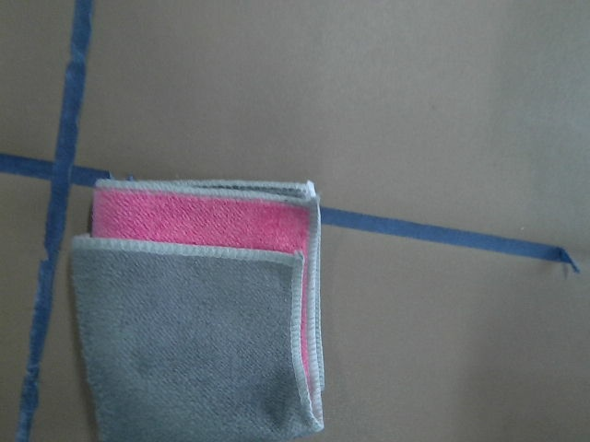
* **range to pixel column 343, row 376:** 26.6 cm
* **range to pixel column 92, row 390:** 23.6 cm
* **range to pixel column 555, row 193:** 28.3 cm
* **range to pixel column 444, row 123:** 26.8 cm
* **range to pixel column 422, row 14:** 26.3 cm
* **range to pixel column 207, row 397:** 23.4 cm
